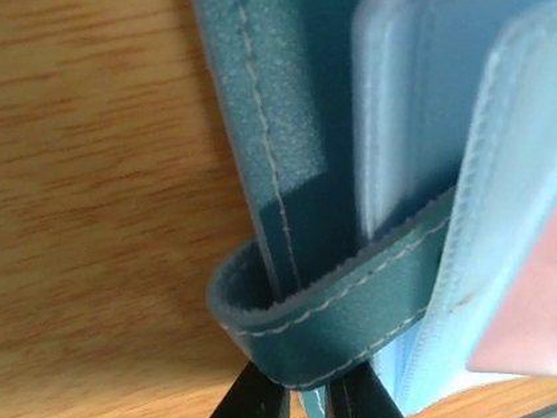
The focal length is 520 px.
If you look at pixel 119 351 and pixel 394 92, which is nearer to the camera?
pixel 394 92

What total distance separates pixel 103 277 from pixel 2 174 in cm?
2.0

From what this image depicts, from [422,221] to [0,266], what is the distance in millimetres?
50

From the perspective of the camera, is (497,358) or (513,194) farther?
(497,358)

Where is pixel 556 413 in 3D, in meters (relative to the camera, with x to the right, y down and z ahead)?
(0.103, 0.076, 0.191)

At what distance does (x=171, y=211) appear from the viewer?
0.216ft

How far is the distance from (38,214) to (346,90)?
0.037 m

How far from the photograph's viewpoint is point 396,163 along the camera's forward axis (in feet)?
0.184

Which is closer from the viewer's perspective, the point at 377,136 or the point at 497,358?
the point at 377,136

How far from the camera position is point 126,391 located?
0.296 feet

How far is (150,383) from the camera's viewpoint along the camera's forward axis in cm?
9.1

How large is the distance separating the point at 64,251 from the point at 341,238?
3.4 centimetres

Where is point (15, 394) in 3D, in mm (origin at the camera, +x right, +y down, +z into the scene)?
(-40, 28, 82)

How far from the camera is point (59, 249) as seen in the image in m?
0.065

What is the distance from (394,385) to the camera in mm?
89

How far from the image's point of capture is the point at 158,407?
9.7 centimetres

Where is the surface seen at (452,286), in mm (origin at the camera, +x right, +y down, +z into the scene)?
(22, 10, 66)

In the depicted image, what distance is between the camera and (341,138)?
5.8 cm

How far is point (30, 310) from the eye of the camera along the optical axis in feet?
0.231

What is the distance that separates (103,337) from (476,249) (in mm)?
54

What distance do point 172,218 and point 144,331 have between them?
23mm
